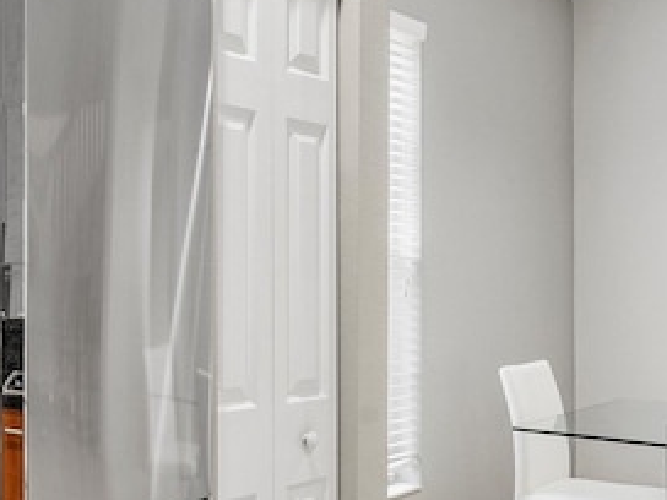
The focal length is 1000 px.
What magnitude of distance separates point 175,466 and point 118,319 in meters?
0.26

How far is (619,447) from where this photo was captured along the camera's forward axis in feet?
17.2

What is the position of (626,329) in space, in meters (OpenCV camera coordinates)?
(1.47, 0.41, 5.26)

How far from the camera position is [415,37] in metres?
4.12

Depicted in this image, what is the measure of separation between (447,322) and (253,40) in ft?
8.22

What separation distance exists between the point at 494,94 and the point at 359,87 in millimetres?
2567

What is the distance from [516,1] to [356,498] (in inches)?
130

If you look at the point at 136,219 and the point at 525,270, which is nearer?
the point at 136,219

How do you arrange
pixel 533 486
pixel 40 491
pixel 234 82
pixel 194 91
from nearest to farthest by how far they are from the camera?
1. pixel 40 491
2. pixel 194 91
3. pixel 234 82
4. pixel 533 486

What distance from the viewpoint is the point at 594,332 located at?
17.6ft

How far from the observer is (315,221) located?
7.20 ft

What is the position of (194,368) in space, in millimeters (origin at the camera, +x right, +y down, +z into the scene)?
(-216, 185, 1540)

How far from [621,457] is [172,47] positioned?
436 centimetres

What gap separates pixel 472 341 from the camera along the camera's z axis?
450 centimetres

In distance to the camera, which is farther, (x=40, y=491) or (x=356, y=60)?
(x=356, y=60)

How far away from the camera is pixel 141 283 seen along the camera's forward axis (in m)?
1.42

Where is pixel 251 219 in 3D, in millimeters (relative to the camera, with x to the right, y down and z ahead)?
(-167, -61, 2012)

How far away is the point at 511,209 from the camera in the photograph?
482 centimetres

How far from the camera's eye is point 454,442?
4374mm

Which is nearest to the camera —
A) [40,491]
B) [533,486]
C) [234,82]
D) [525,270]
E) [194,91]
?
[40,491]

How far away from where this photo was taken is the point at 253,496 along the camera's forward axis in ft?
6.57

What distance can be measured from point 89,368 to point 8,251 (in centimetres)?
21

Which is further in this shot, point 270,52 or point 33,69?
point 270,52
